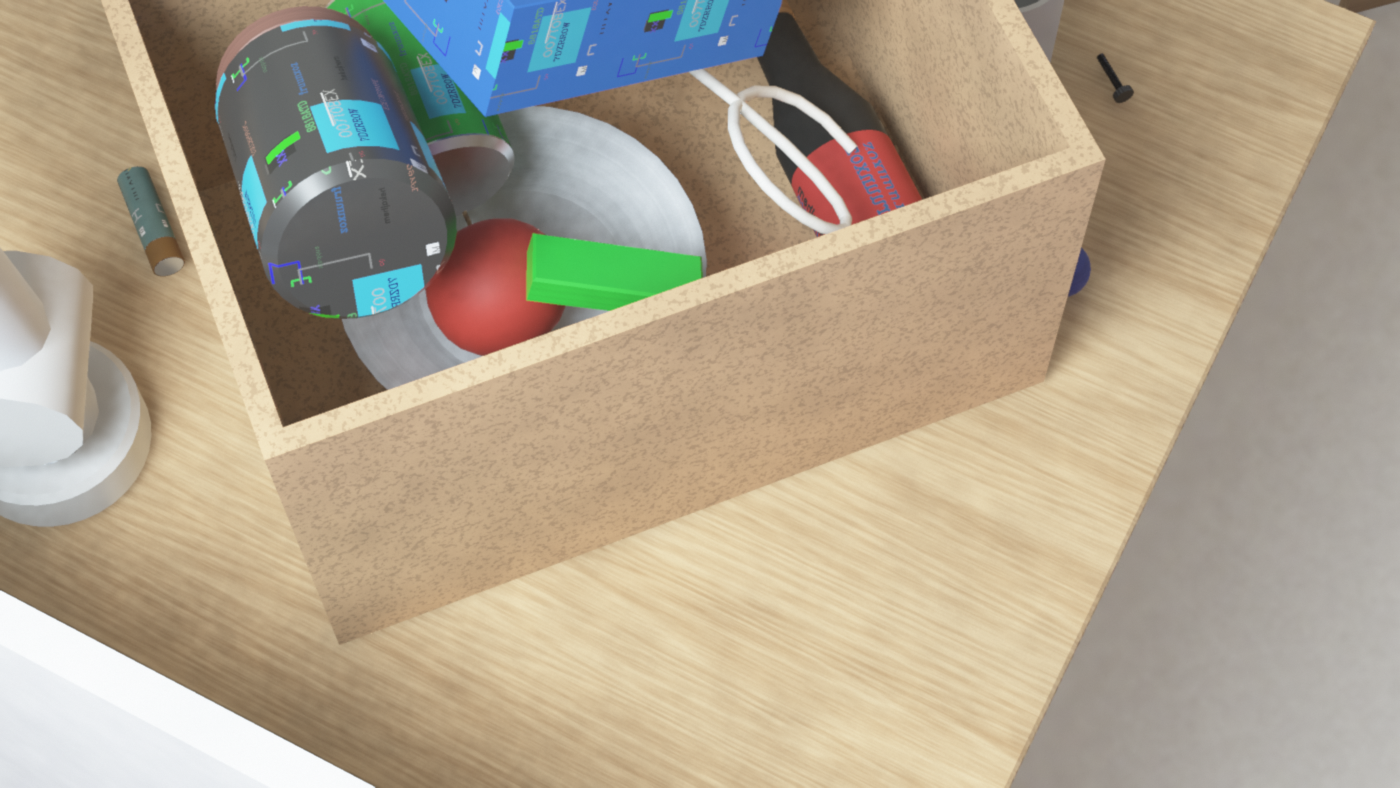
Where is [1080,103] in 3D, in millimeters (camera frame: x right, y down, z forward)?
(220, -168, 1328)

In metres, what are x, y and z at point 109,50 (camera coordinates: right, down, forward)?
(-0.346, -0.201, 1.349)

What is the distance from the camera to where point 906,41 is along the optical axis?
1.226 meters

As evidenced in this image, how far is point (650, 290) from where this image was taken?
3.644 ft

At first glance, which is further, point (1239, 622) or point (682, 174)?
point (1239, 622)

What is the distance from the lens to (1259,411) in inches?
82.41

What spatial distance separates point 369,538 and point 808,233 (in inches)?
13.13

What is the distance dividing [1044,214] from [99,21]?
23.83 inches

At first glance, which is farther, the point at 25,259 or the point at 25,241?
the point at 25,241

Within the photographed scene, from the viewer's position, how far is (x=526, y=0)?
102.0 centimetres

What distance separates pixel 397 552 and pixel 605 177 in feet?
0.778

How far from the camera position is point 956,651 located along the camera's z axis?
117.6 cm

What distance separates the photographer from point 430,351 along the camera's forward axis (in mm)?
1176

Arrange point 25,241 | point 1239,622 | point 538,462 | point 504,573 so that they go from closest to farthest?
point 538,462 < point 504,573 < point 25,241 < point 1239,622

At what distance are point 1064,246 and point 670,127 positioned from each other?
0.294 m

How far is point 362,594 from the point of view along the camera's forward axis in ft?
3.724

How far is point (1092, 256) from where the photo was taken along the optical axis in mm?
1282
